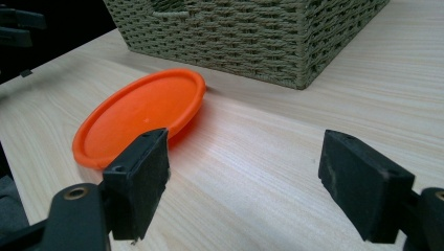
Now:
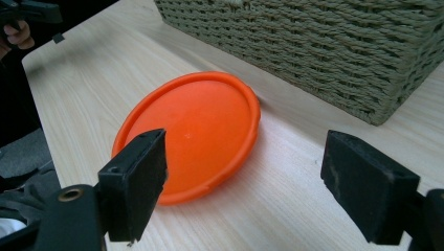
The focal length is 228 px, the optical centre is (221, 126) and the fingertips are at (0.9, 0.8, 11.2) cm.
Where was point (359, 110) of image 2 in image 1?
[287, 79]
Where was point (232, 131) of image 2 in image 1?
[184, 108]
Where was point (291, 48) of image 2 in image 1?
[229, 40]
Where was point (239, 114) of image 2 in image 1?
[189, 95]
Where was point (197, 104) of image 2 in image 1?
[155, 96]
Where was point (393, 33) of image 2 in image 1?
[287, 5]
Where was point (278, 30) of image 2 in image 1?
[216, 28]
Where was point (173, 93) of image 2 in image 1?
[134, 92]
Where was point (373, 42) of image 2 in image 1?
[278, 17]
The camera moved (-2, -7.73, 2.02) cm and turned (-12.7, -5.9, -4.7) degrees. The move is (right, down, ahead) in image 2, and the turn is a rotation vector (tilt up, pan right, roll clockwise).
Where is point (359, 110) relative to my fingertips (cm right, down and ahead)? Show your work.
Same point in image 1: (287, 79)
Lens distortion: small
With the camera's turn undone = (287, 79) rotated by (12.7, 5.9, 4.7) degrees = (326, 27)
Parallax in y = 27 - 110 = -83 px
Pixels from centre = 27 - 126 = -99 px
Depth = (focal length * move down - pixels from centre * move ahead) / parallax = (228 * (-7.73) - (-99) * 2.02) / (-83) = (-1762.44 - (-199.98)) / (-83) = -1562.46 / (-83) = 18.8 cm
Right of the camera = (x - centre x) * depth / focal length = (359 - 221) * 18.8 / 228 = 11.4 cm
Down from the camera = (y - centre y) * depth / focal length = (110 - 126) * 18.8 / 228 = -1.3 cm
From the fingertips = (right, down, depth) - fingertips = (11.4, -1.3, 18.8) - (0.9, 0.8, 11.2) = (10.5, -2.1, 7.6) cm
Would the fingertips close on that exact spot? no
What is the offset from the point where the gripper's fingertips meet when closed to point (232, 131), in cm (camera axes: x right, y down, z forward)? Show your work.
Same point in image 1: (184, 108)
Lens distortion: small
With the camera's turn undone = (184, 108) rotated by (12.7, 5.9, 4.7) degrees = (211, 54)
Parallax in y = 54 - 131 = -77 px
Pixels from centre = 54 - 126 = -72 px
Depth = (focal length * move down - pixels from centre * move ahead) / parallax = (228 * (-7.73) - (-72) * 2.02) / (-77) = (-1762.44 - (-145.44)) / (-77) = -1617 / (-77) = 21.0 cm
Right of the camera = (x - centre x) * depth / focal length = (232 - 221) * 21.0 / 228 = 1.0 cm
Down from the camera = (y - centre y) * depth / focal length = (131 - 126) * 21.0 / 228 = 0.5 cm
From the fingertips = (right, down, depth) - fingertips = (1.0, 0.5, 21.0) - (0.9, 0.8, 11.2) = (0.1, -0.3, 9.8) cm
Would the fingertips close on that exact spot? no
